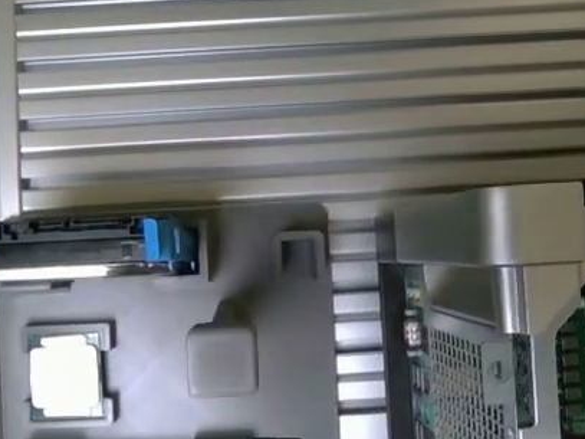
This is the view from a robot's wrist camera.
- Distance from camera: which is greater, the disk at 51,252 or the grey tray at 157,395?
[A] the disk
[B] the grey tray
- B
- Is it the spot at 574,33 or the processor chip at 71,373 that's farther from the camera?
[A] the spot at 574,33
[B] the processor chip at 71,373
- A
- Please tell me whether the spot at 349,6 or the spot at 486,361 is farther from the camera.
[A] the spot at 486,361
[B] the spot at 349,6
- B
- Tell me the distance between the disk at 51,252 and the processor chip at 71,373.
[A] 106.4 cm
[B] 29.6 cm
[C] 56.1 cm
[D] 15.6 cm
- D
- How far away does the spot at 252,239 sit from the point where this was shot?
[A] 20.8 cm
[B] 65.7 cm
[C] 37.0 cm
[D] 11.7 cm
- C
